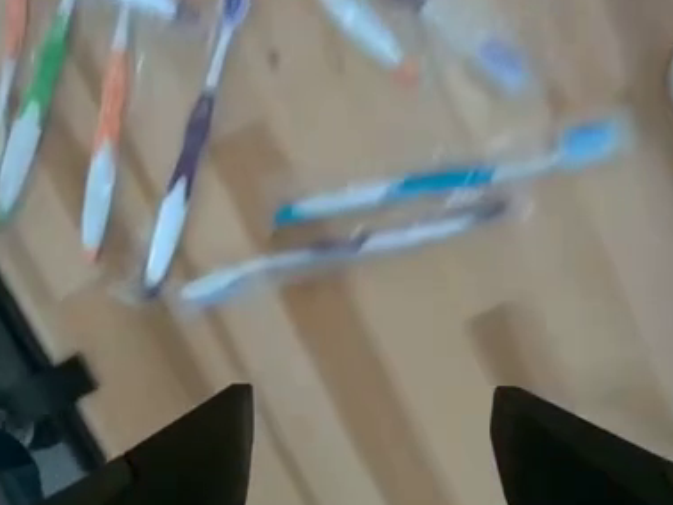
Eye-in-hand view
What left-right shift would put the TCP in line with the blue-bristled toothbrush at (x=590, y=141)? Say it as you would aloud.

Thirteen centimetres to the right

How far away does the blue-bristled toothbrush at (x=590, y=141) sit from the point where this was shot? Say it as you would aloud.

Thirty-one centimetres

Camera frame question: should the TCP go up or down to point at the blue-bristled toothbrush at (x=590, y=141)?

Up

